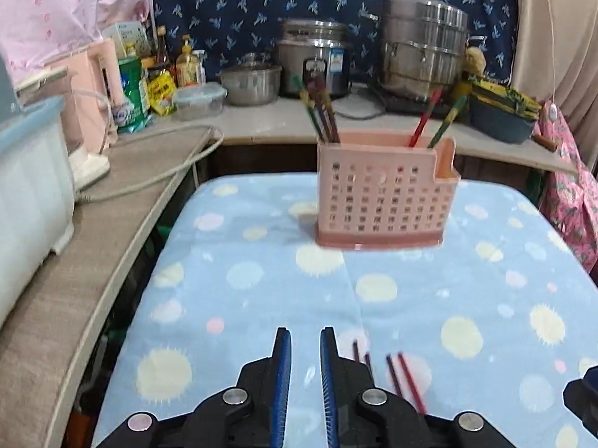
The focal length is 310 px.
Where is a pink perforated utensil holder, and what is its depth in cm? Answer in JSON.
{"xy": [385, 194], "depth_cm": 36.5}
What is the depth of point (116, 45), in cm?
72.1
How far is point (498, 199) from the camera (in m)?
0.538
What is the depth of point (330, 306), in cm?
34.4
